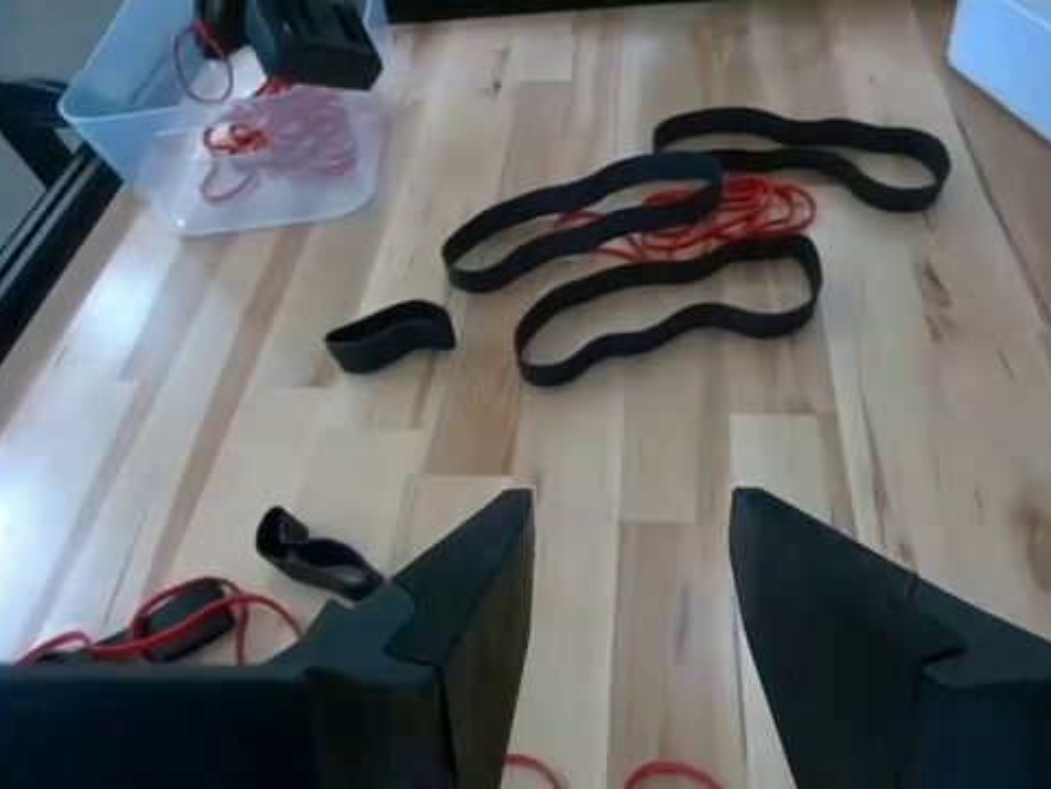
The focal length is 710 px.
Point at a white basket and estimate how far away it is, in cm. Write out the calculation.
Pixel: (305, 178)
Edges: (86, 67), (360, 204)
Apparent span = sqrt((360 - 86)^2 + (204 - 67)^2) = 306 px
Real span: about 15.4 cm
Distance = focal length * real span / apparent span = 710 * 15.4 / 306 = 35.7 cm
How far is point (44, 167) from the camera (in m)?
0.475
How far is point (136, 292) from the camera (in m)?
0.377
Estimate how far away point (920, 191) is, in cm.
34.1
